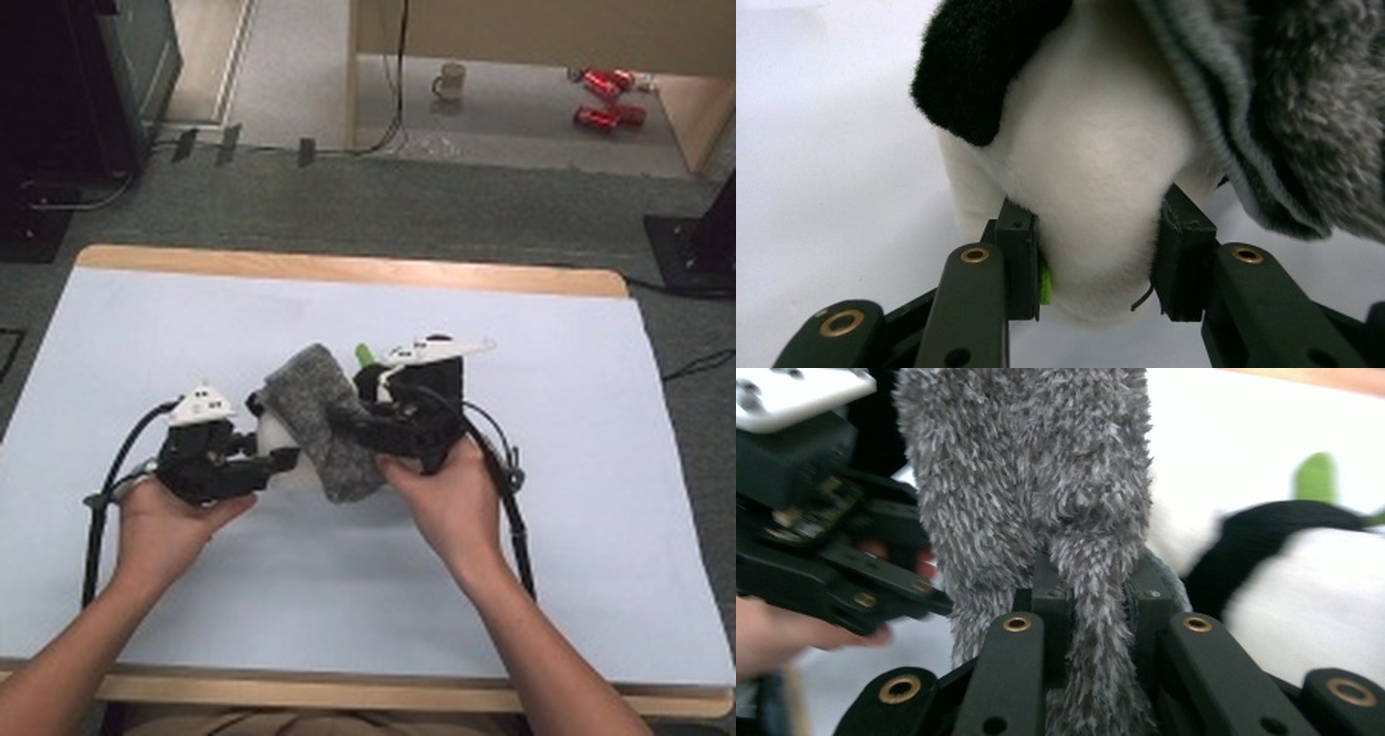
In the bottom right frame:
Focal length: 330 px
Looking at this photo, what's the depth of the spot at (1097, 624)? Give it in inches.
3.1 in.
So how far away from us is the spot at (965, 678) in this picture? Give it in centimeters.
6.6 cm.
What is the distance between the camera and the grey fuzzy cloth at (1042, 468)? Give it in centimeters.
9.4 cm.
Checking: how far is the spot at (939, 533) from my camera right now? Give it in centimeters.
10.4 cm.
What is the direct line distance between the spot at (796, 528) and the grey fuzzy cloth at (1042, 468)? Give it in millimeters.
134 mm.
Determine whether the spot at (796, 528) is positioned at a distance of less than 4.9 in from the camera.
No.
